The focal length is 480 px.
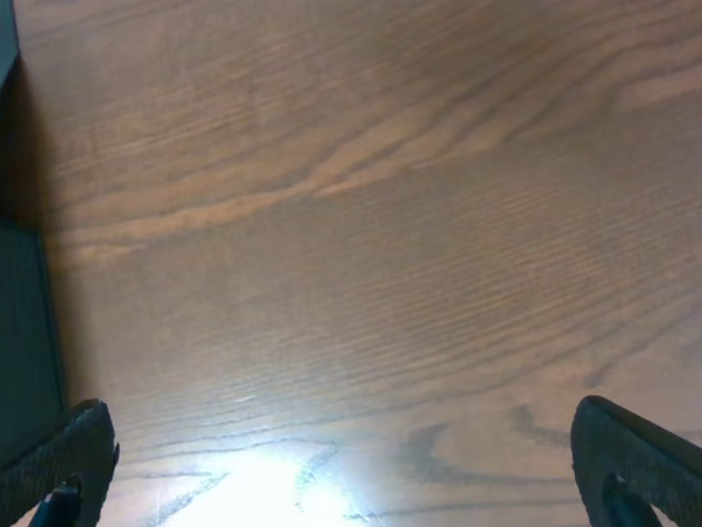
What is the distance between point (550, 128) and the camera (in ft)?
1.125

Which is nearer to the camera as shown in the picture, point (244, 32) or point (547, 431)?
point (547, 431)

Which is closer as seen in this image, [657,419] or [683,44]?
[657,419]

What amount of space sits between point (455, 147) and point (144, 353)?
0.281m

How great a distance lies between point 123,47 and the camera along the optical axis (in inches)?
15.28

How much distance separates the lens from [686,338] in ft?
1.044

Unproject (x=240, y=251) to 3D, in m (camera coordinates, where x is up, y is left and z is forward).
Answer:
(0.009, 0.084, 0.358)

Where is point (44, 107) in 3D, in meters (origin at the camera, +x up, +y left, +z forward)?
(0.132, 0.260, 0.391)

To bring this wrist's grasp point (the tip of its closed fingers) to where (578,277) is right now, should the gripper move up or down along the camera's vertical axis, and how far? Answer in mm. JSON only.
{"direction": "up", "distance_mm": 25}

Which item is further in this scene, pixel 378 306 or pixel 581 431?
pixel 378 306

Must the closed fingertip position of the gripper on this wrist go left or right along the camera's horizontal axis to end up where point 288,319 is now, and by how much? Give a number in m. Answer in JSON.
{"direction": "left", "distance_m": 0.043}

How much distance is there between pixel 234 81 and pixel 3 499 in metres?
0.360

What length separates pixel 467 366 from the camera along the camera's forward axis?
13.04 inches

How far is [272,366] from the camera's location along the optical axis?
34.6cm

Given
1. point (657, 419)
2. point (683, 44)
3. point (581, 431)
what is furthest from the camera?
point (683, 44)

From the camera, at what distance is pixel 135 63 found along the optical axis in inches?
15.17

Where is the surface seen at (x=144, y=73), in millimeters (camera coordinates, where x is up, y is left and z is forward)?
(156, 171, 383)

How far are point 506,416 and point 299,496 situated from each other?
0.155 m

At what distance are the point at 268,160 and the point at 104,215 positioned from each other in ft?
0.462

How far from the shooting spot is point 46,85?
15.46 inches

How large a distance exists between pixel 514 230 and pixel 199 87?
0.267m

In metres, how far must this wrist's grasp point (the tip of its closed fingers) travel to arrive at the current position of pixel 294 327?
0.256

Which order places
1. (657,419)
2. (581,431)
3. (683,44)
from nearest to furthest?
1. (581,431)
2. (657,419)
3. (683,44)

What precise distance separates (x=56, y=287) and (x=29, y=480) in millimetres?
357

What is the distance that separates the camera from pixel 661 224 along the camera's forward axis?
1.075ft

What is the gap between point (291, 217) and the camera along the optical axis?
0.356m

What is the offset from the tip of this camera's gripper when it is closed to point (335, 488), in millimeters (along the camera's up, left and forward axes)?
(-123, 8, 237)
